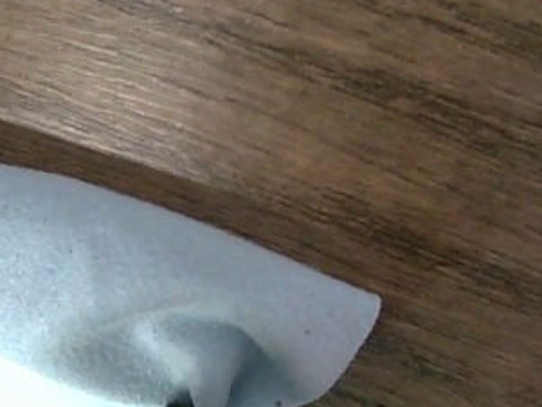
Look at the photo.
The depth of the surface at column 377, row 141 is 8 centimetres.
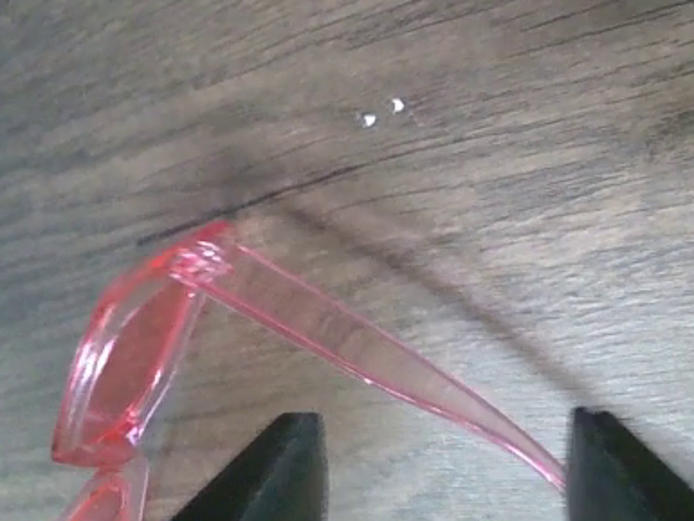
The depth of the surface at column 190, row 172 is 19 centimetres.
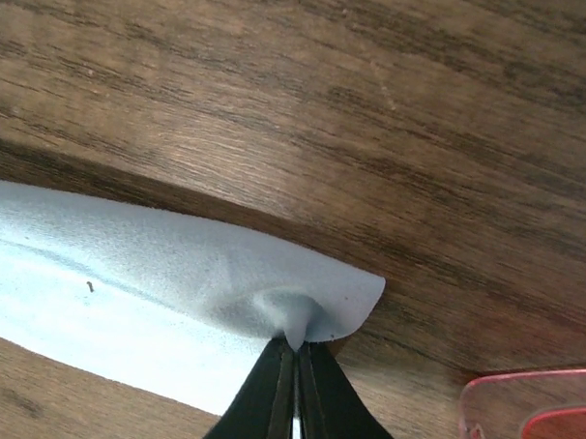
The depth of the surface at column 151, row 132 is 8 centimetres.
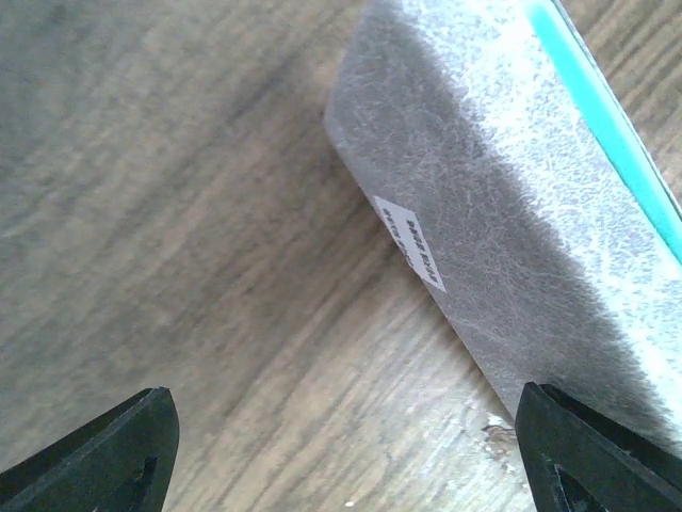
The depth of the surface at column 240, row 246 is 14 centimetres.
